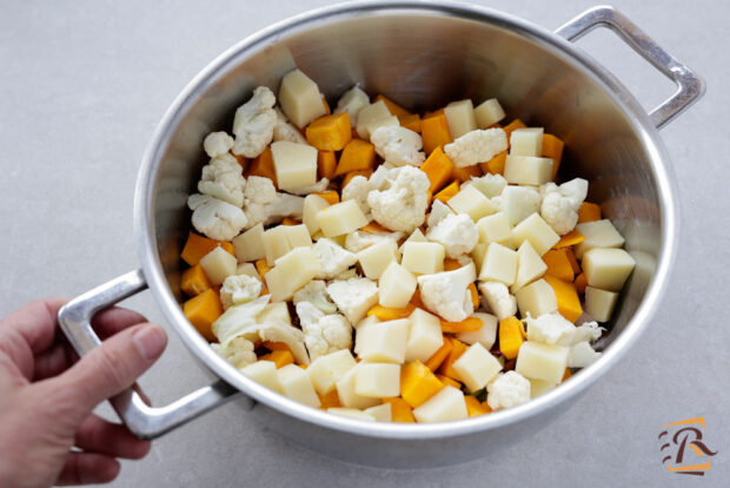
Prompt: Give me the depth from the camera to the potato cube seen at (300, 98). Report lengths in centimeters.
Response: About 56.9 centimetres.

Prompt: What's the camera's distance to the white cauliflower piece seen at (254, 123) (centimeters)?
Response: About 55.9 centimetres.

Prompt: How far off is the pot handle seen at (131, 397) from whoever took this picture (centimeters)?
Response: About 45.0 centimetres.

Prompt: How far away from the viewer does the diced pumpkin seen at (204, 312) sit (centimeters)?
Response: About 52.1 centimetres.

